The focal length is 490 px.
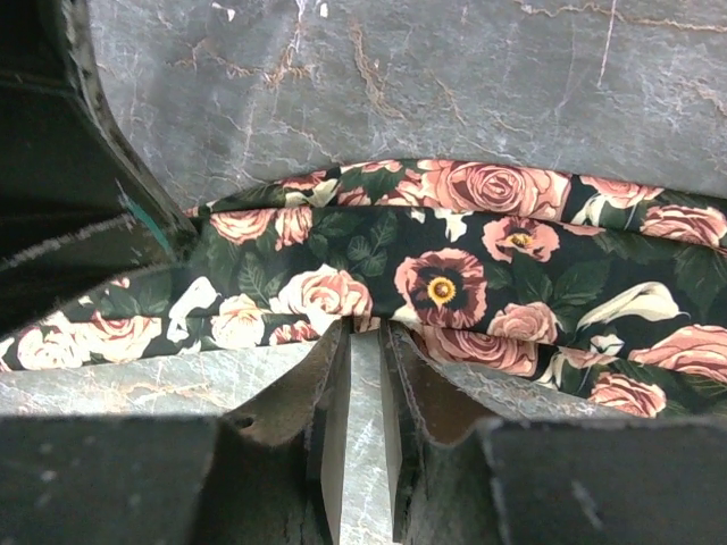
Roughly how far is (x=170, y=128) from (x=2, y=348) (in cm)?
11.2

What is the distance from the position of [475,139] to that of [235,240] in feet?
0.255

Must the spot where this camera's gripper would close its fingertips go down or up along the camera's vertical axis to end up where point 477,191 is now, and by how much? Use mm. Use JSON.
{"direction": "up", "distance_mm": 40}

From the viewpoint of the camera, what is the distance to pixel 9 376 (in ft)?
0.658

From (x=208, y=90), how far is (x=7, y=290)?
0.283 feet

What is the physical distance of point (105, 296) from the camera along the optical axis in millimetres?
168

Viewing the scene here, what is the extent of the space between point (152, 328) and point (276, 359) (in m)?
0.044

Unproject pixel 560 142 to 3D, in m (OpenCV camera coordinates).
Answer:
(0.054, -0.036, 0.134)

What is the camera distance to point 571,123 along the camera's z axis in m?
0.132

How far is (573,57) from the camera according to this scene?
0.130 meters

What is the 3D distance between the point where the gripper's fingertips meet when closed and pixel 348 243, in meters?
0.029

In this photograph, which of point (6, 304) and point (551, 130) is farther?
point (551, 130)

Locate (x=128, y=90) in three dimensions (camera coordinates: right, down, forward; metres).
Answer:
(-0.081, -0.063, 0.169)

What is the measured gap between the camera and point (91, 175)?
107mm

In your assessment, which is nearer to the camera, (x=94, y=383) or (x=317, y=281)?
(x=317, y=281)

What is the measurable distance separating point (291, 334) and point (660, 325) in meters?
0.103

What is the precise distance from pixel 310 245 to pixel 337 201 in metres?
0.017

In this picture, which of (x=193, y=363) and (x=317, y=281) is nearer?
(x=317, y=281)

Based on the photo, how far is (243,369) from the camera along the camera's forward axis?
0.170m

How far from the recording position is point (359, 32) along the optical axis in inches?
5.71

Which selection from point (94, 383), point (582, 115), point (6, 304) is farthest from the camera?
point (94, 383)

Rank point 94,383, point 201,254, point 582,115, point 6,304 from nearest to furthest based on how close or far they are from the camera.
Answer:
point 6,304
point 582,115
point 201,254
point 94,383

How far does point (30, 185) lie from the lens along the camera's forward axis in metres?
0.099

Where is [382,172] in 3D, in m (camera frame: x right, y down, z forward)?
(0.005, -0.029, 0.142)

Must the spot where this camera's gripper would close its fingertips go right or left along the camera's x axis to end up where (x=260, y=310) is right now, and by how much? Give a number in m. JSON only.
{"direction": "left", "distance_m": 0.031}

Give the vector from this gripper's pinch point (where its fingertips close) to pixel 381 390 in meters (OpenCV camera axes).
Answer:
(0.005, 0.019, 0.002)

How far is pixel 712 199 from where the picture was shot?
4.80 inches
